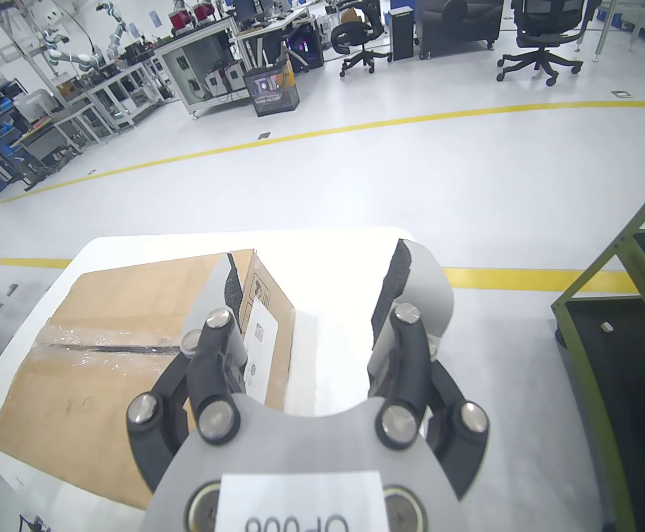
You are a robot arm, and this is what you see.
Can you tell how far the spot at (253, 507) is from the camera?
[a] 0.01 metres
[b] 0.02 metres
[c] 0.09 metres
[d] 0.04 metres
d
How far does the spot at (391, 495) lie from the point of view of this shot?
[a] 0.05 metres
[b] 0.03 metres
a
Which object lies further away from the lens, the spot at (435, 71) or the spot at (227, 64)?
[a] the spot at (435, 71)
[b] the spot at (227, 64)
b
